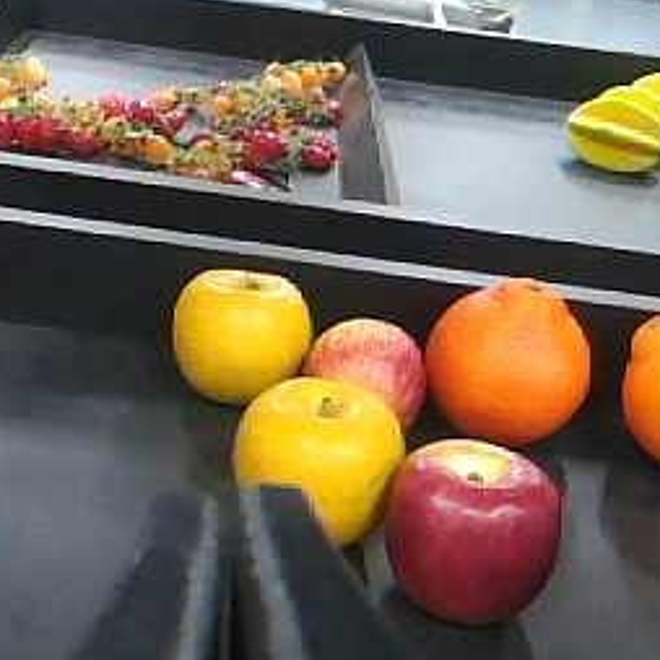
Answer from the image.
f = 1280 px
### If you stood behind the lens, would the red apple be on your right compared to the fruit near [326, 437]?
Yes

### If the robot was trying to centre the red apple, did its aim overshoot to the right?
No

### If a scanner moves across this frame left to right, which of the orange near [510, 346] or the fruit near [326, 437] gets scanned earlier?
The fruit

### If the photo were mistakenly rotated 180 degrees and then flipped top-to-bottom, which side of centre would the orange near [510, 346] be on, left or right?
Left

